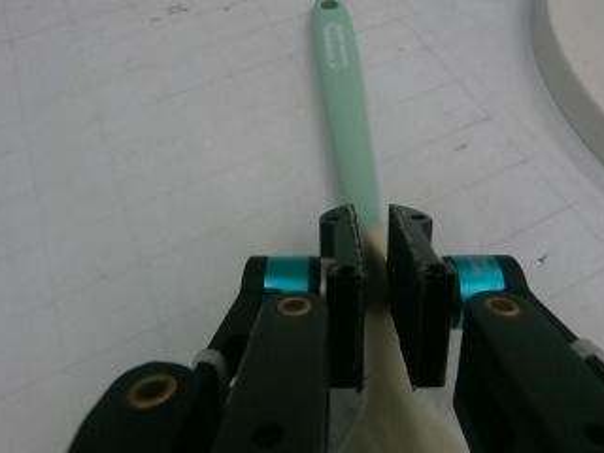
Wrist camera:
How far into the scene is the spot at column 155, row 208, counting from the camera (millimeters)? 125
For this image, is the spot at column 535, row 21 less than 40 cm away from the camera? Yes.
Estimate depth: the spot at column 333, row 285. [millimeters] 74
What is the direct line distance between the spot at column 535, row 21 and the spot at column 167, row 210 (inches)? 5.9
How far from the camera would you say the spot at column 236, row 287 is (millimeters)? 111
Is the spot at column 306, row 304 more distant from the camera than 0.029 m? Yes.
